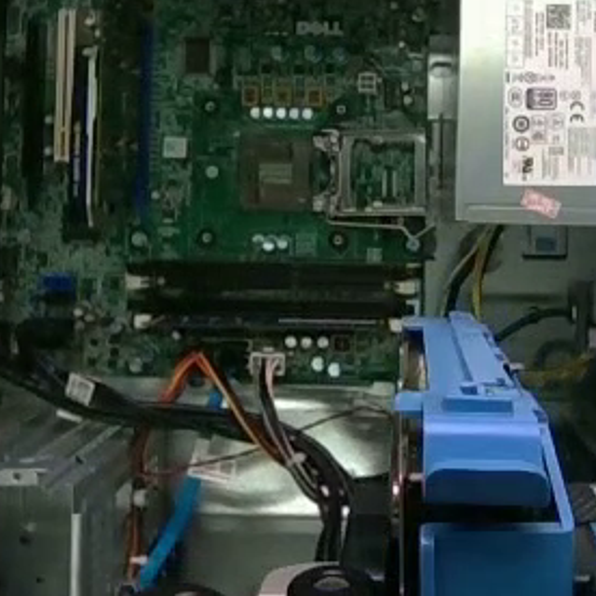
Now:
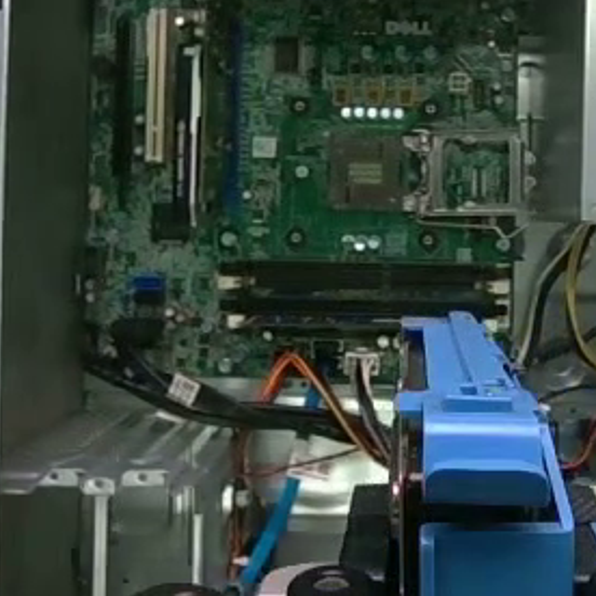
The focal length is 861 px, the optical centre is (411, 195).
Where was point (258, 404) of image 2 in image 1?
[159, 404]
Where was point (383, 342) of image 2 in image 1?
[291, 342]
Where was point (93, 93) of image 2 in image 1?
[6, 94]
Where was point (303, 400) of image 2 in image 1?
[206, 400]
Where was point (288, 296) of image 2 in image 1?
[197, 296]
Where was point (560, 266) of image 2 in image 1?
[467, 266]
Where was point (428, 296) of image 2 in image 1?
[338, 296]
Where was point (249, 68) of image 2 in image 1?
[160, 68]
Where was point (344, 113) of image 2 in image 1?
[253, 113]
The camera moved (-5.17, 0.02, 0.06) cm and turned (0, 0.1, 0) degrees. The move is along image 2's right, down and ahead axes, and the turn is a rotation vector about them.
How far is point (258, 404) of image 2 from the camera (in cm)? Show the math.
Match in image 1: (159, 404)
Lens distortion: small
With the camera's turn undone = (159, 404) rotated by (0, -0.1, 0) degrees = (157, 404)
Parallax in x = 157 - 258 = -101 px
Pixels from centre = 157 - 411 = -254 px
Depth = (focal length * move right - pixels from centre * move ahead) / parallax = (861 * (-5.17) - (-254) * 0.06) / (-101) = (-4451.37 - (-15.24)) / (-101) = -4436.13 / (-101) = 43.9 cm
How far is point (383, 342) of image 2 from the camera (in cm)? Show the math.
Match in image 1: (291, 342)
Lens distortion: small
With the camera's turn undone = (291, 342) rotated by (0, -0.1, 0) degrees = (289, 342)
Parallax in x = 289 - 383 = -94 px
Pixels from centre = 289 - 411 = -122 px
Depth = (focal length * move right - pixels from centre * move ahead) / parallax = (861 * (-5.17) - (-122) * 0.06) / (-94) = (-4451.37 - (-7.32)) / (-94) = -4444.05 / (-94) = 47.3 cm
